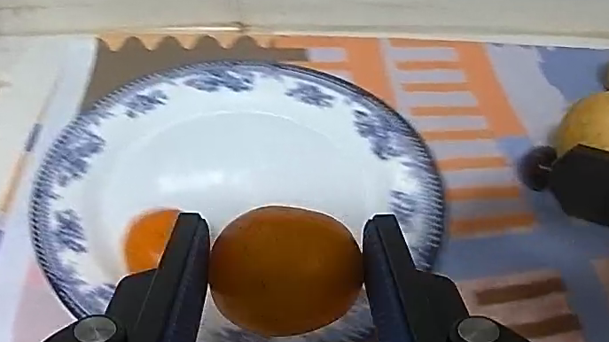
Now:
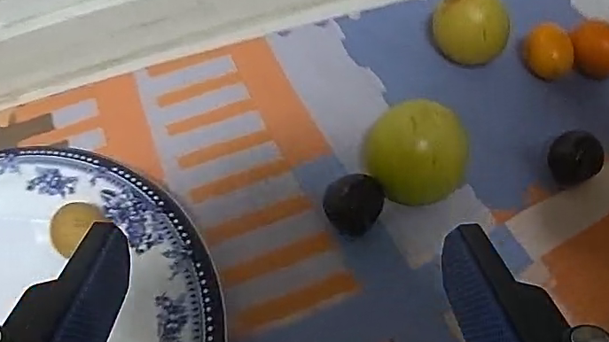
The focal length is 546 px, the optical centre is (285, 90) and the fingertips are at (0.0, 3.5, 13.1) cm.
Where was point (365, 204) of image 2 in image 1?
[554, 171]
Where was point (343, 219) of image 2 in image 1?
[534, 177]
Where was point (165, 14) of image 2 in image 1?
[406, 2]
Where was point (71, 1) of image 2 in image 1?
out of view
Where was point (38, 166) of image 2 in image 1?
[299, 80]
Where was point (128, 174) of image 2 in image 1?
[381, 104]
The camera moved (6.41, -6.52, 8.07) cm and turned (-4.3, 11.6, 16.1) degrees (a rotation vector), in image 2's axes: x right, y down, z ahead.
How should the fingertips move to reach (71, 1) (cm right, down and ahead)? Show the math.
Match in image 1: out of view, so can't triangulate
Estimated depth: about 32.7 cm
Right of the camera: about -13.7 cm
Down from the camera: about -5.7 cm
Offset = (right, down, depth) - fingertips = (-13.7, -5.7, 32.7) - (0.0, 3.5, 13.1) = (-13.7, -9.2, 19.6) cm
Between the fingers? no
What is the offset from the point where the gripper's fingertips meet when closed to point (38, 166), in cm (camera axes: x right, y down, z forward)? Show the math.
Match in image 1: (299, 80)
Lens distortion: too large to triangulate
Estimated depth: about 26.9 cm
Right of the camera: about -13.2 cm
Down from the camera: about 4.0 cm
Offset = (right, down, depth) - fingertips = (-13.2, 4.0, 26.9) - (0.0, 3.5, 13.1) = (-13.2, 0.5, 13.8) cm
Between the fingers? no
